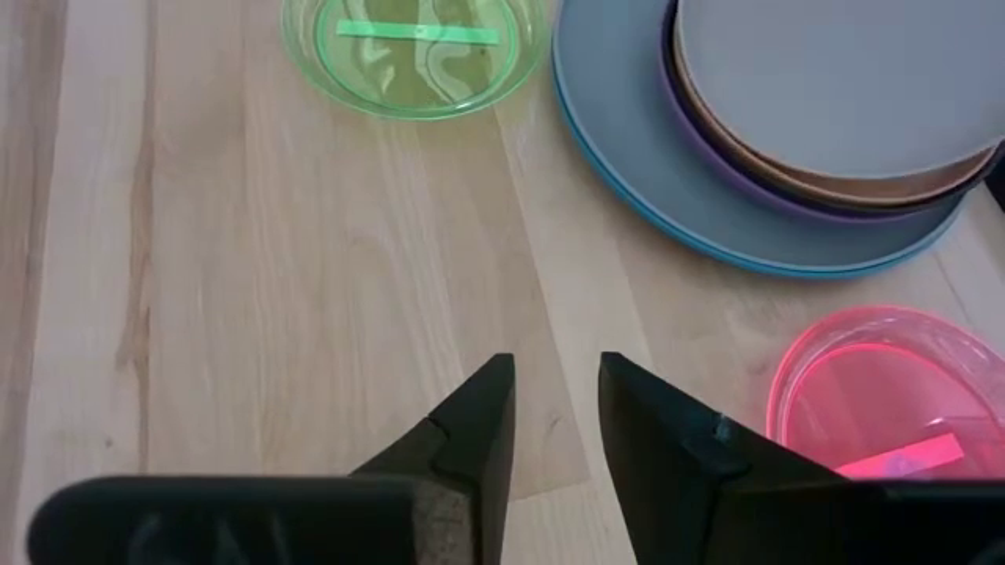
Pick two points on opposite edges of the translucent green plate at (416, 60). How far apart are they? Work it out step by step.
True size ≈ 14.5 cm
Edges: (294, 59), (537, 59)
Size in the image = 537 - 294 = 243 px
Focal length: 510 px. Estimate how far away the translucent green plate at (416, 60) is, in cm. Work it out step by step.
Distance = focal length · true size / size in the image = 510 · 14.5 / 243 = 30.4 cm
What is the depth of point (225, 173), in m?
0.267
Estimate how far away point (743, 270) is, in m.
0.278
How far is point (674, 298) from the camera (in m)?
0.268
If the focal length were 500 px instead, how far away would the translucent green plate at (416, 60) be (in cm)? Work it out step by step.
Distance = focal length · true size / size in the image = 500 · 14.5 / 243 = 29.8 cm
